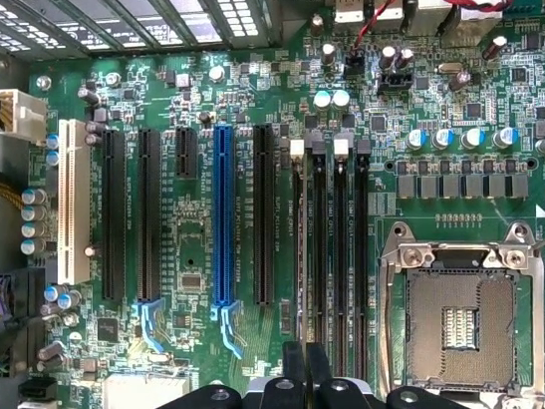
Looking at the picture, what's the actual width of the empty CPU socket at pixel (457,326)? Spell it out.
five centimetres

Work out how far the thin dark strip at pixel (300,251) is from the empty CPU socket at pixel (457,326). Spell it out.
eight centimetres

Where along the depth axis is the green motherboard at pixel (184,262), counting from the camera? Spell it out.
twenty-one centimetres

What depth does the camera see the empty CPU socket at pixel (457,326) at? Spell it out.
nineteen centimetres

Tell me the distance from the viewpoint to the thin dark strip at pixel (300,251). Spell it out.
twenty centimetres

